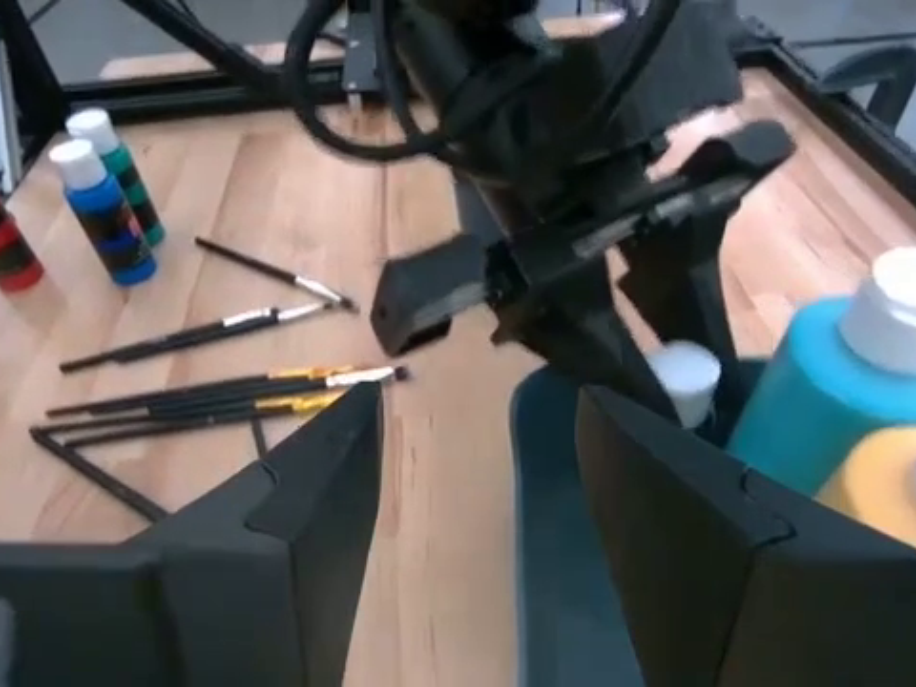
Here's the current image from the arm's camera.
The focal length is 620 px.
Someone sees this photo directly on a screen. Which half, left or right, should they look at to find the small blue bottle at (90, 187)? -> left
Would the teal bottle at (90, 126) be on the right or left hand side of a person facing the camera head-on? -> right
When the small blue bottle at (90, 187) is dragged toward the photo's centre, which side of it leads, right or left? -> right
